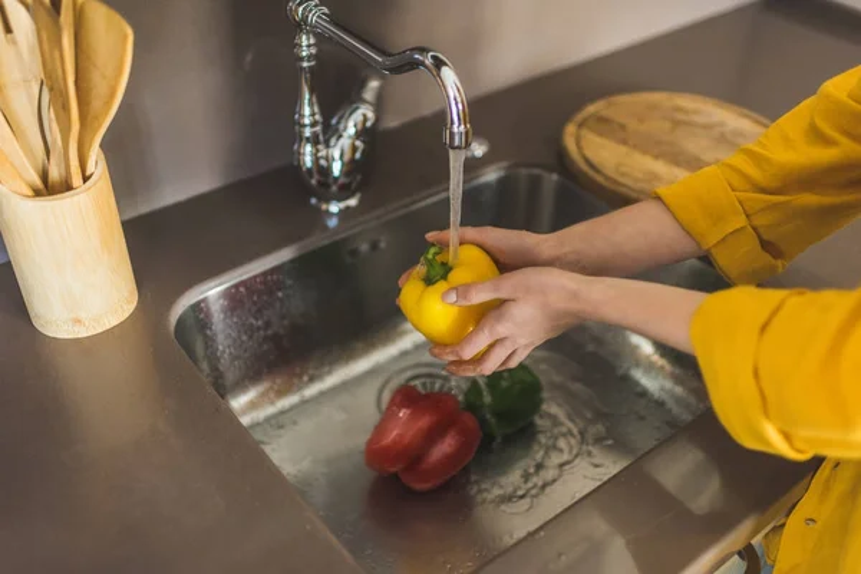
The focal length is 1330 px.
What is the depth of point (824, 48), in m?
1.544
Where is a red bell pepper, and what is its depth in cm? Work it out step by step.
Position in the image: (422, 438)
Endpoints: (365, 452), (478, 425)
Size in pixels = sqrt((478 - 365)**2 + (452 - 425)**2) = 116 px
Actual size ~ 9.8 cm
Depth = focal length * actual size / size in pixels = 1330 * 9.8 / 116 = 112.4 cm
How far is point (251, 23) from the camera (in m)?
1.144
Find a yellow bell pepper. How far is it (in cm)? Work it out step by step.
Position in the image: (439, 283)
Endpoints: (422, 333), (474, 246)
Size in pixels = sqrt((474 - 422)**2 + (333 - 246)**2) = 101 px
Actual size ~ 7.6 cm
Depth = focal length * actual size / size in pixels = 1330 * 7.6 / 101 = 100.1 cm
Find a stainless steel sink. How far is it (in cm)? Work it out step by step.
Position in the image: (365, 349)
Endpoints: (184, 349), (692, 418)
Size in pixels = sqrt((692 - 184)**2 + (418 - 349)**2) = 513 px
Actual size ~ 46.2 cm
Depth = focal length * actual size / size in pixels = 1330 * 46.2 / 513 = 119.8 cm
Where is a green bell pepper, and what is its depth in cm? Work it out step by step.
Position in the image: (505, 401)
Endpoints: (472, 413), (541, 385)
Size in pixels = sqrt((541 - 472)**2 + (413 - 385)**2) = 74 px
Actual size ~ 6.6 cm
Depth = focal length * actual size / size in pixels = 1330 * 6.6 / 74 = 118.6 cm
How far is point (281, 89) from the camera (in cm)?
119.6
